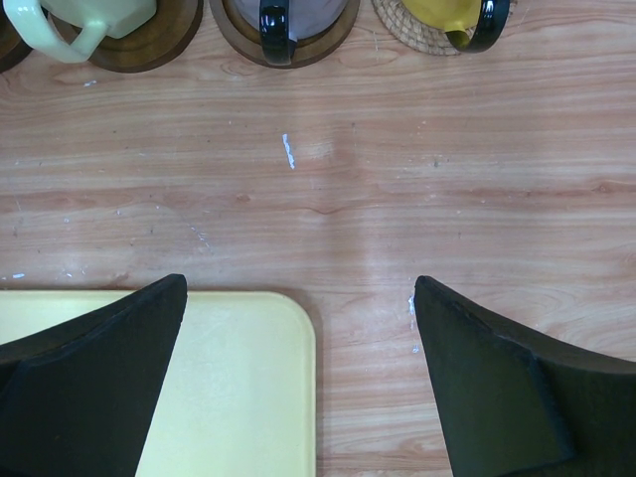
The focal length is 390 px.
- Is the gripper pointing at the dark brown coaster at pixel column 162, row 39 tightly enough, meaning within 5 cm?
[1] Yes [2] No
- 2
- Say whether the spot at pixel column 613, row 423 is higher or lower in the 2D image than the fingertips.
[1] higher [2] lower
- 2
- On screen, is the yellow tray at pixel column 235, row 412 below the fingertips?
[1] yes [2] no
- 1
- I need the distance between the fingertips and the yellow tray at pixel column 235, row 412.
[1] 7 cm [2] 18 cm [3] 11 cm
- 2
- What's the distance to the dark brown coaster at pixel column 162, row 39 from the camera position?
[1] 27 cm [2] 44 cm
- 1
